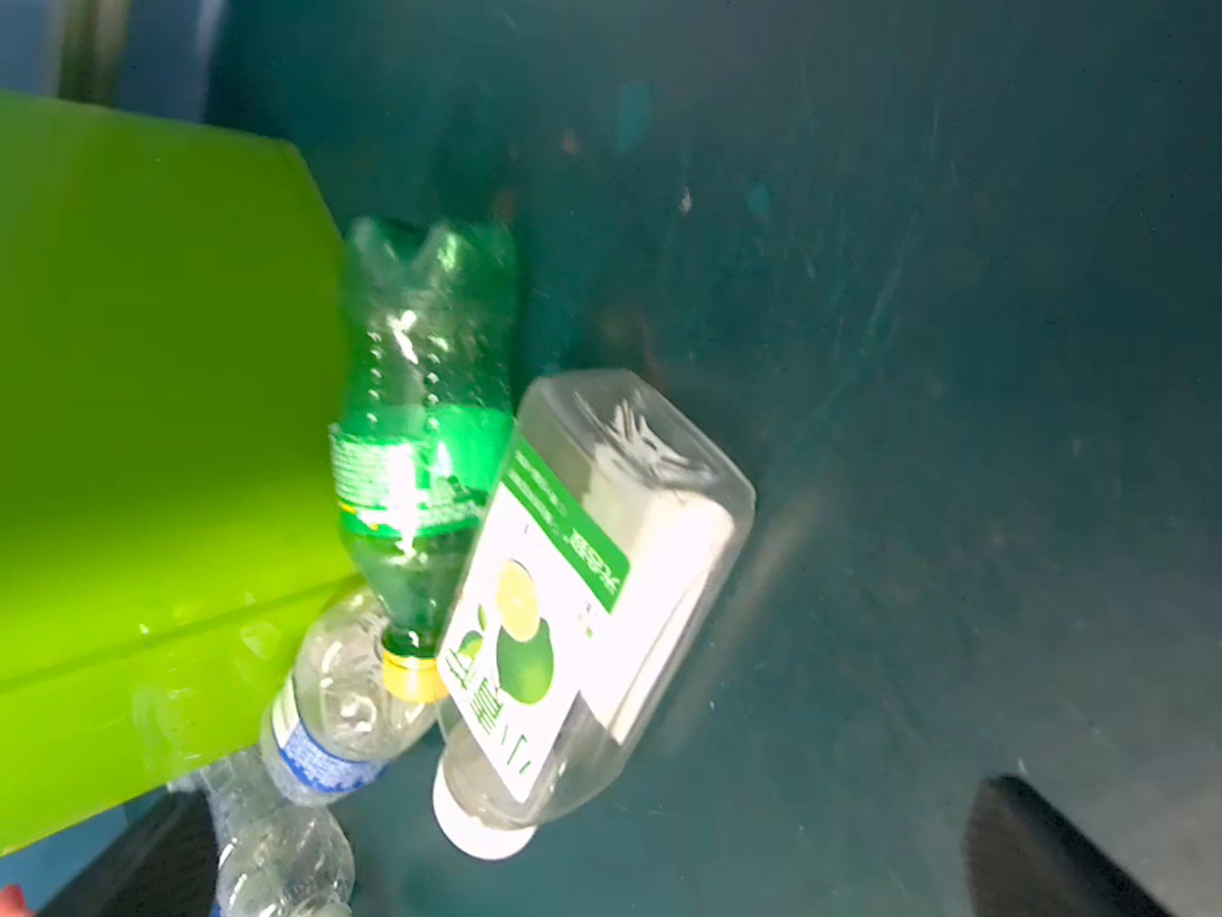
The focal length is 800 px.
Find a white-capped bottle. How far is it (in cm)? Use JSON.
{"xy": [619, 505], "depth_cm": 20.3}
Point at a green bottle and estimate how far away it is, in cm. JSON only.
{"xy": [422, 432], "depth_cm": 25.7}
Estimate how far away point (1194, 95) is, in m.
0.143
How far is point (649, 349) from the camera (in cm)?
24.4
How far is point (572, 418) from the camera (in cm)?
22.0
